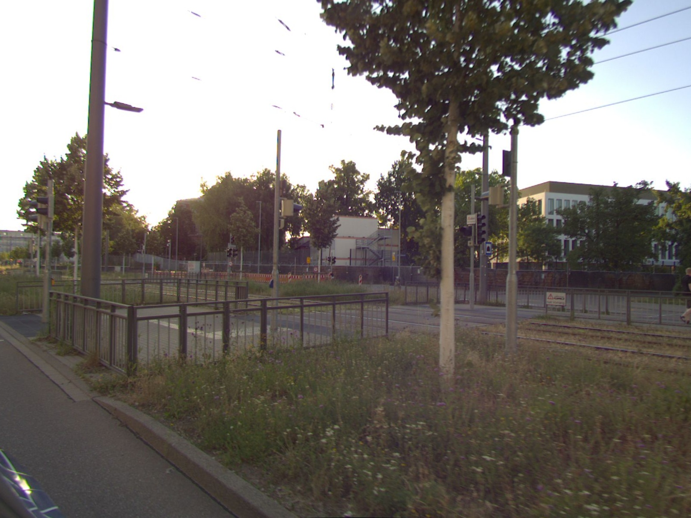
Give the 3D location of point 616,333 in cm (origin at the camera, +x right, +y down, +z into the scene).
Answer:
(668, 179, 1044)

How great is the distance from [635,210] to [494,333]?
1840 inches

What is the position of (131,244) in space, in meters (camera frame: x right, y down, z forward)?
(-27.16, -1.73, 55.63)

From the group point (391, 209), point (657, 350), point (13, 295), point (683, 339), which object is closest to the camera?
point (657, 350)

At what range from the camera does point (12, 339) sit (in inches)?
344

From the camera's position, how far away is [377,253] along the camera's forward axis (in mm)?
59153

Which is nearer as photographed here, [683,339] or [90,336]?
[90,336]

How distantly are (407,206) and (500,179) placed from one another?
20340mm

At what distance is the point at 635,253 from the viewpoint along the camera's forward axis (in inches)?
1857

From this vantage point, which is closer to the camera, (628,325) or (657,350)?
(657,350)

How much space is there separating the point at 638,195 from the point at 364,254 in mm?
32725

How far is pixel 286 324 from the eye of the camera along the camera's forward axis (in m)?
10.5

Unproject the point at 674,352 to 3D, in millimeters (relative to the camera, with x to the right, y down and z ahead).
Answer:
(6173, 1712, 7935)

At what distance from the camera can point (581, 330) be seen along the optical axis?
10817 mm

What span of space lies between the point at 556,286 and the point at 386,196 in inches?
1100

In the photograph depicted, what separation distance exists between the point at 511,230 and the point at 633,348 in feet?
14.2

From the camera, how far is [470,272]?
42.6 m

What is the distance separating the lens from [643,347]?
8.41 m

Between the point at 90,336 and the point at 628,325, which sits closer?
the point at 90,336

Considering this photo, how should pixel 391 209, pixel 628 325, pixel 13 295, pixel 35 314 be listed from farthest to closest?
pixel 391 209 → pixel 13 295 → pixel 35 314 → pixel 628 325

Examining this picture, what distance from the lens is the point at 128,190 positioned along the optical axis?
700 inches

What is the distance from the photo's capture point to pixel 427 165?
4753mm

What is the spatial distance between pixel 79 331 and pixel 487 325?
9060 mm
